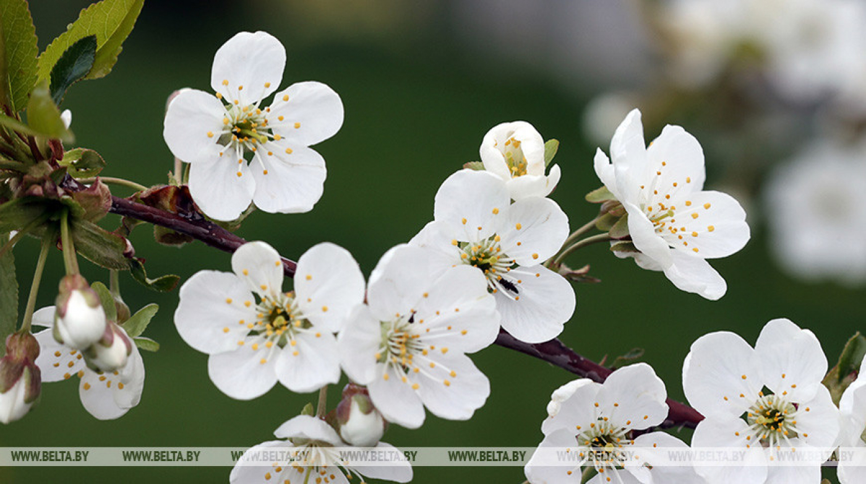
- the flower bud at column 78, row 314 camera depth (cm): 20.1
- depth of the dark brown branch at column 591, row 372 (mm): 235
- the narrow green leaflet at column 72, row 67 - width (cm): 0.5
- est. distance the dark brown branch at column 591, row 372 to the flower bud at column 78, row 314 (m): 0.089
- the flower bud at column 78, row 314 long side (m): 0.011
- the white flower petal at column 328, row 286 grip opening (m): 0.011
